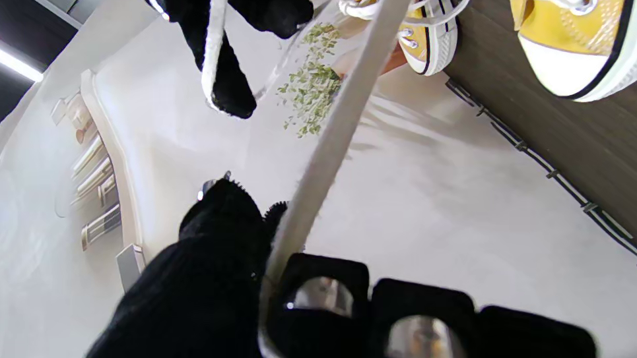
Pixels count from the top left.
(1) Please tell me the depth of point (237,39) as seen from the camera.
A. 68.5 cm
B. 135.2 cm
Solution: A. 68.5 cm
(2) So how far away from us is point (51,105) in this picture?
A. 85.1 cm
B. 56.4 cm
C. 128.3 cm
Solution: A. 85.1 cm
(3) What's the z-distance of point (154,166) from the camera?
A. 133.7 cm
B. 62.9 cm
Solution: B. 62.9 cm
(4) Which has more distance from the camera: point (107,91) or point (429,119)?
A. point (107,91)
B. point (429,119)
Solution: A. point (107,91)
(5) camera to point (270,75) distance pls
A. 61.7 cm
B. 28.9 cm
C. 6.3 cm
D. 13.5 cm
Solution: A. 61.7 cm
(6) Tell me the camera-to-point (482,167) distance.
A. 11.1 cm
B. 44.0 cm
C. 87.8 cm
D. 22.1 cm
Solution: B. 44.0 cm
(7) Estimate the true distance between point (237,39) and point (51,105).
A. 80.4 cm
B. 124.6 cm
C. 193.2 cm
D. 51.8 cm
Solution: D. 51.8 cm
